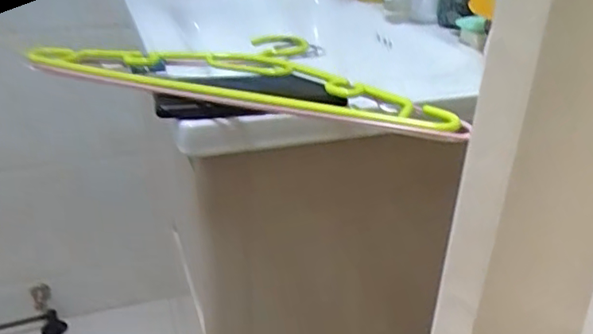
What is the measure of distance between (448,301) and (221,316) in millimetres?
604

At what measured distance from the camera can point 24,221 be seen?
1410mm

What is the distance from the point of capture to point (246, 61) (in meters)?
0.51

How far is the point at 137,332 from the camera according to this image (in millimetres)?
1431

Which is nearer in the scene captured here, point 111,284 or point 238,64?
point 238,64

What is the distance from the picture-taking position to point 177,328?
4.659 feet

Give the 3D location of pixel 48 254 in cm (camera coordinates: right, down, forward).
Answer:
(-62.3, 21.8, 143.4)

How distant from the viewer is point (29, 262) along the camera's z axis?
144.9 cm

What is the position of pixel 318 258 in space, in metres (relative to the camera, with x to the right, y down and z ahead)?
(0.029, 0.121, 0.753)

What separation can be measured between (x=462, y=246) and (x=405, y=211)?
326mm

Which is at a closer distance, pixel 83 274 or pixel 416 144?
pixel 416 144

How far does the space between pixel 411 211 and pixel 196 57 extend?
0.31m

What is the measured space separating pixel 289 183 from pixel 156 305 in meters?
0.97

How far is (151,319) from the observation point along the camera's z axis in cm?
144.2

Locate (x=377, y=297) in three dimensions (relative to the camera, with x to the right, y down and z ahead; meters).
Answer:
(0.116, 0.185, 0.812)

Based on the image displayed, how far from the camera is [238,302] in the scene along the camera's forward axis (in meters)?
0.88

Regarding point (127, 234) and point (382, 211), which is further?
point (127, 234)

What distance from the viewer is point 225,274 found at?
2.761 ft

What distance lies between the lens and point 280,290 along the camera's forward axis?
2.692 ft

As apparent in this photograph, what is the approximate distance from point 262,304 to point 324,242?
7.70 inches

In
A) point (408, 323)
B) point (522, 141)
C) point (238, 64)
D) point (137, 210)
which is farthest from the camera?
point (137, 210)

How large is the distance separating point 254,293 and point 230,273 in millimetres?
48

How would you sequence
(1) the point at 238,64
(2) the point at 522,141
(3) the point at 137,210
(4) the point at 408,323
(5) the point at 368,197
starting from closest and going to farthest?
(2) the point at 522,141, (1) the point at 238,64, (5) the point at 368,197, (4) the point at 408,323, (3) the point at 137,210
